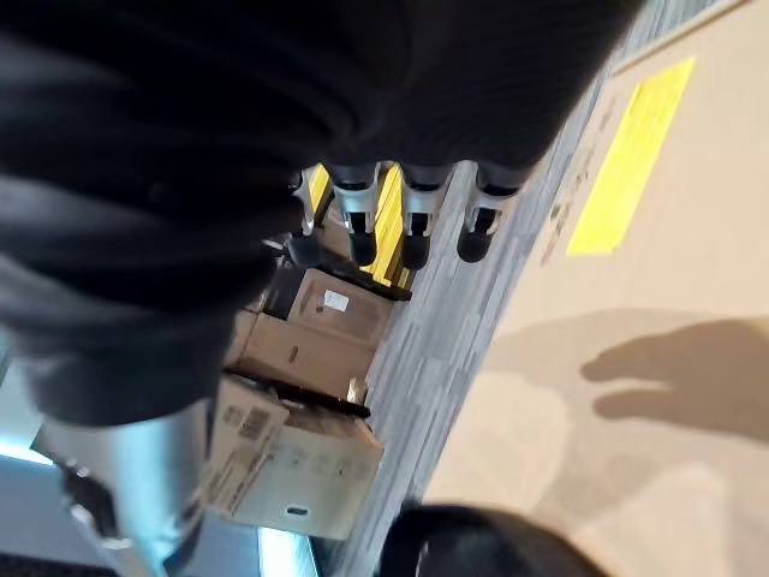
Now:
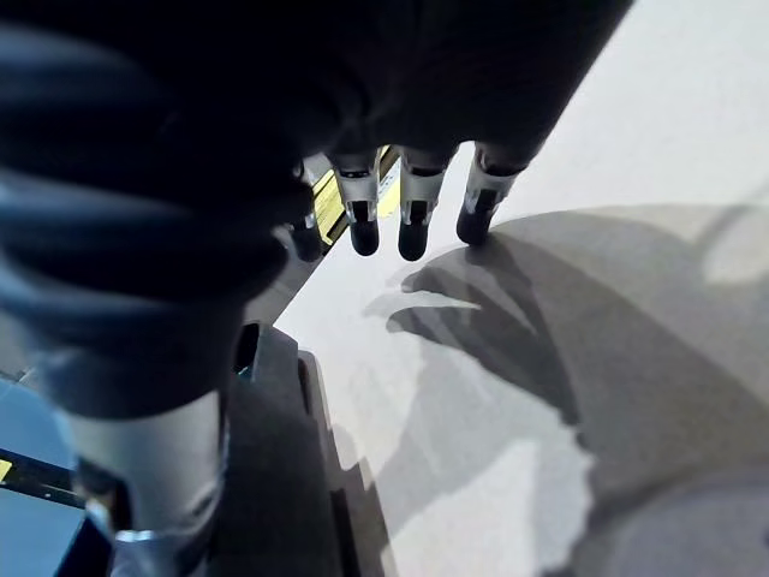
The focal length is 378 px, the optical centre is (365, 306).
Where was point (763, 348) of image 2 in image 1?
out of view
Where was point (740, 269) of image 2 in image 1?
out of view
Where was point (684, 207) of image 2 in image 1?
out of view
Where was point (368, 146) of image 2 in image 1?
on the gripper
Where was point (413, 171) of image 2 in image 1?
on the gripper
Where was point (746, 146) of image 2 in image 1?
out of view
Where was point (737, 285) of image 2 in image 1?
out of view
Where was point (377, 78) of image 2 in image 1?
on the gripper
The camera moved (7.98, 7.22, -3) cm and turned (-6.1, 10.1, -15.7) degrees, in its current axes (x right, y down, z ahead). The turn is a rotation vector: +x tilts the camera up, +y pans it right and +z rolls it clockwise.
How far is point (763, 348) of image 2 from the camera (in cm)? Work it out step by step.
Match in image 1: out of view, so can't triangulate
Depth ~ 9.2 cm
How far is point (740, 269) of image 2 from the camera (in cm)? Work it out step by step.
Match in image 1: out of view, so can't triangulate
Depth ~ 10.5 cm
